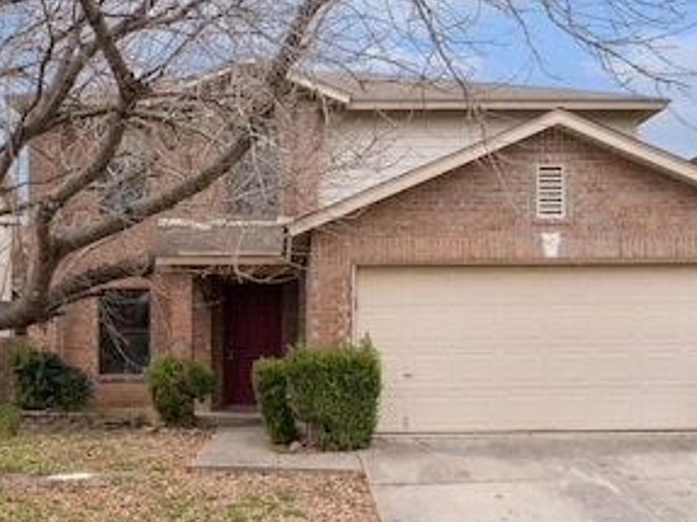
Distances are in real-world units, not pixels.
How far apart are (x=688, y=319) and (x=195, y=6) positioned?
26.4ft

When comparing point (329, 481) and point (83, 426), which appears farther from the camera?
point (83, 426)

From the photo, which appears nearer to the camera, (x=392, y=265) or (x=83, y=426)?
(x=392, y=265)

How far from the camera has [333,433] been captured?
1150cm

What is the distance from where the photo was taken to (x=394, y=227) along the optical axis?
1235 cm

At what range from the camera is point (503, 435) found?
12.4 m

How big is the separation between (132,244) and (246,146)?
8.68m

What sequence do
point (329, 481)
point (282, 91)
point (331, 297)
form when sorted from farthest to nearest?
point (331, 297) → point (329, 481) → point (282, 91)

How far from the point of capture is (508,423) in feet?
41.1

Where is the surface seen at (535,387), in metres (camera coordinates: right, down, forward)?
(2.19, 1.47, 12.56)

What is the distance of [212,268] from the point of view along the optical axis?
15163 mm

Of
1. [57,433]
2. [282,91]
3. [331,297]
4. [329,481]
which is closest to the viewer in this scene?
[282,91]

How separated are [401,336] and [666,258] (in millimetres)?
3217

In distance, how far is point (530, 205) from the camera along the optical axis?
40.8 ft

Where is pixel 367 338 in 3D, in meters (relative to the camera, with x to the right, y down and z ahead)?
(0.21, 0.86, 11.76)

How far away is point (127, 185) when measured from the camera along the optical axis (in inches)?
420

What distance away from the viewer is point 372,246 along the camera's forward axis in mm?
12317

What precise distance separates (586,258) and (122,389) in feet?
25.6

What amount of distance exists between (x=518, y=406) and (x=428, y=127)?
16.9 ft

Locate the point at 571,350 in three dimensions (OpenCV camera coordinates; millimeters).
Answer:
(2622, 1048, 12597)

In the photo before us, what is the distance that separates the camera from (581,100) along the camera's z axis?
55.0ft

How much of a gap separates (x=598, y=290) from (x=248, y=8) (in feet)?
23.4

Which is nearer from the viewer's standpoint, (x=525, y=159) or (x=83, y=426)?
(x=525, y=159)
